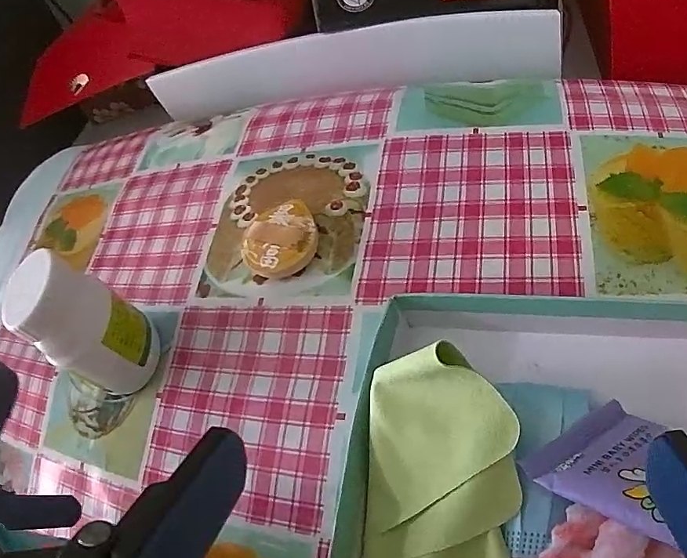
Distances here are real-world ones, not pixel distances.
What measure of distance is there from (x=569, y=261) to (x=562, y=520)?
0.135 metres

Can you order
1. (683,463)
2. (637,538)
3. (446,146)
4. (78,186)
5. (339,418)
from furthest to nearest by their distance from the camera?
(78,186) > (446,146) > (339,418) > (637,538) > (683,463)

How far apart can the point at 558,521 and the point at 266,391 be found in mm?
164

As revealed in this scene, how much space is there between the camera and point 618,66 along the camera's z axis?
0.330 m

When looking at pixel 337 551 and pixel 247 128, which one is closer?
pixel 337 551

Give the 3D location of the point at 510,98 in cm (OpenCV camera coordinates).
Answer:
(11.1, -12.7, 30.3)

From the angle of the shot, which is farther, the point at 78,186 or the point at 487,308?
the point at 78,186

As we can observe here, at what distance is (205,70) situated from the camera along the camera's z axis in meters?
0.427

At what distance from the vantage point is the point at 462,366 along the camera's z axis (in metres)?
0.171

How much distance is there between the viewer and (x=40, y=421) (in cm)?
31.1

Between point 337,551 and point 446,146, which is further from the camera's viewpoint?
point 446,146

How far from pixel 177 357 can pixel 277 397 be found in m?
0.083

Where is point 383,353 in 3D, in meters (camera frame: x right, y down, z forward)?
(0.018, 0.034, 0.219)

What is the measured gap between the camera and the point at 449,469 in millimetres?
173

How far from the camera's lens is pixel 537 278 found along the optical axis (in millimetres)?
234

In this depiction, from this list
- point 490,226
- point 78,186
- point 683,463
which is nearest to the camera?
point 683,463

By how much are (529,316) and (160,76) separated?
43.5 cm

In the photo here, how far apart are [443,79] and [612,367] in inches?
10.82

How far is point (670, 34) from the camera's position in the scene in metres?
0.297

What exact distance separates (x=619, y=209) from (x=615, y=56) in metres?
0.189

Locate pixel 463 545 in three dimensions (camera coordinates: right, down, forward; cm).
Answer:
(4.2, 10.4, 16.3)

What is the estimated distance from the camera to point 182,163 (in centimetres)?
38.8

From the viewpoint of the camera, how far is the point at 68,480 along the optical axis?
0.277 m
